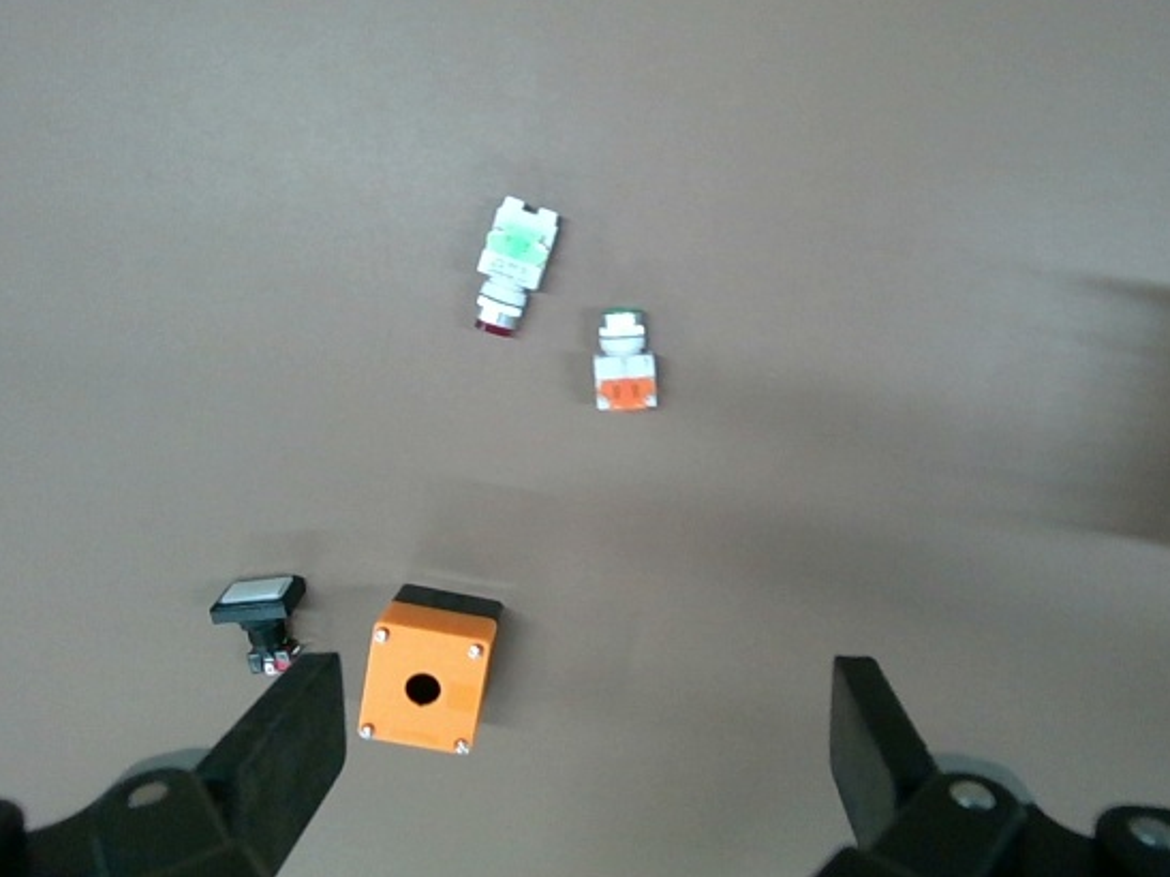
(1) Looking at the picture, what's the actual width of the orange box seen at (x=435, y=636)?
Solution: ~0.074 m.
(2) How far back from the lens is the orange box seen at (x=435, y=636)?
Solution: ~0.504 m.
